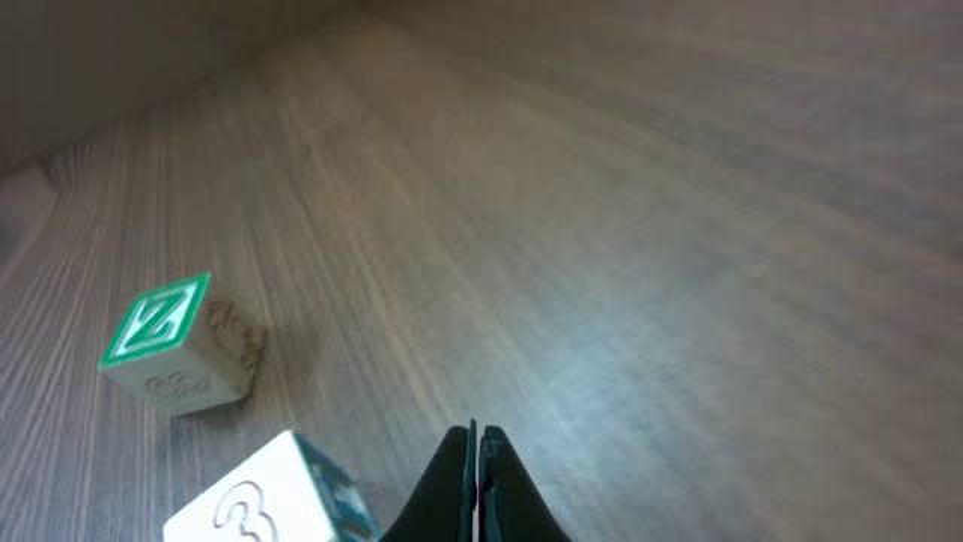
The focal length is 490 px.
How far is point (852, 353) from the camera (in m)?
0.108
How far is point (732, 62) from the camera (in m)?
0.200
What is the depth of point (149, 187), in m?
0.307
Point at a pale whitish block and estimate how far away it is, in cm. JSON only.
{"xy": [286, 499], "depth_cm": 9.2}
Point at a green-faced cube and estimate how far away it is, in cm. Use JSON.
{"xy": [182, 356], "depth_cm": 13.8}
